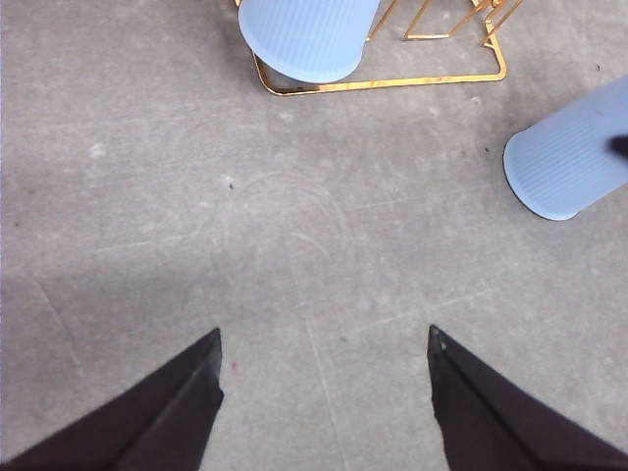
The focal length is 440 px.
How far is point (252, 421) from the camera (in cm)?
25.1
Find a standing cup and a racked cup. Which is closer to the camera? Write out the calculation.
Standing cup: at (568, 162), depth ≈ 32.7 cm
Racked cup: at (309, 33), depth ≈ 25.7 cm
Comparison: 25.7 < 32.7
Answer: racked cup
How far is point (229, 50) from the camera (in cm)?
32.3
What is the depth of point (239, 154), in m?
0.30
